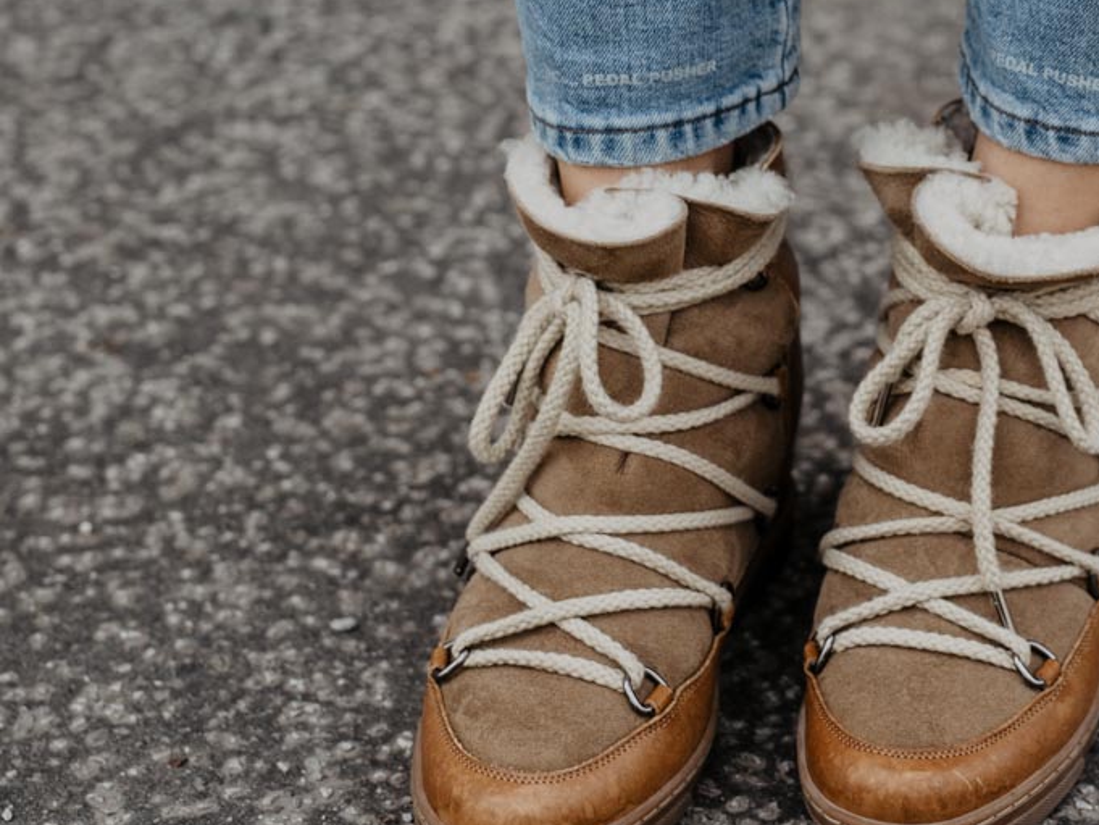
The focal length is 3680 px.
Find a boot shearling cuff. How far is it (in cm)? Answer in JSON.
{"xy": [633, 196], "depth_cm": 125.1}
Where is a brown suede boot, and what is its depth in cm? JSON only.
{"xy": [610, 525], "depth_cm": 126.3}
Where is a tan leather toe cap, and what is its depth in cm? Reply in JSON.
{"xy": [954, 766], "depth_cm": 121.5}
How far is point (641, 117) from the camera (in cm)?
125.2
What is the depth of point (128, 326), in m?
1.541
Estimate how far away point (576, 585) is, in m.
1.255
